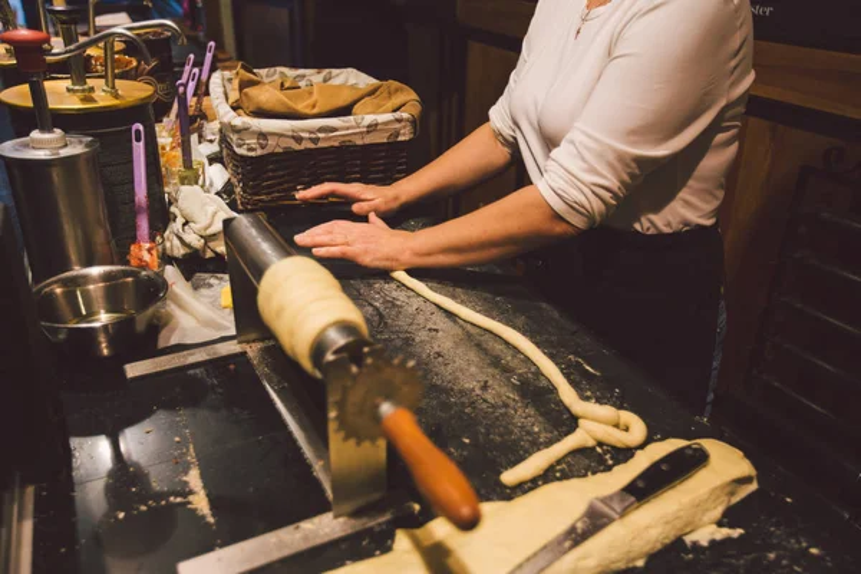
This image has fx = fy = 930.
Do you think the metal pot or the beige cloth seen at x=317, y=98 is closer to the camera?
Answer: the metal pot
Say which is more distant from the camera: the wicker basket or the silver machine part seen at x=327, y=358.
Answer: the wicker basket
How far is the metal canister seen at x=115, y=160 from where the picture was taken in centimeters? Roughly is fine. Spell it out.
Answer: one hundred fifty-eight centimetres
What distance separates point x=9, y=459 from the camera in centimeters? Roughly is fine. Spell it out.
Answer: one hundred twelve centimetres
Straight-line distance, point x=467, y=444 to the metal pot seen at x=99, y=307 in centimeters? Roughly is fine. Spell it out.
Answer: sixty-one centimetres
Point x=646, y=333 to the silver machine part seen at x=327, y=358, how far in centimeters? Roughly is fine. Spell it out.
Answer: seventy-three centimetres
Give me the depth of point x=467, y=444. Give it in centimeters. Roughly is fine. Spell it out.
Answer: one hundred nineteen centimetres
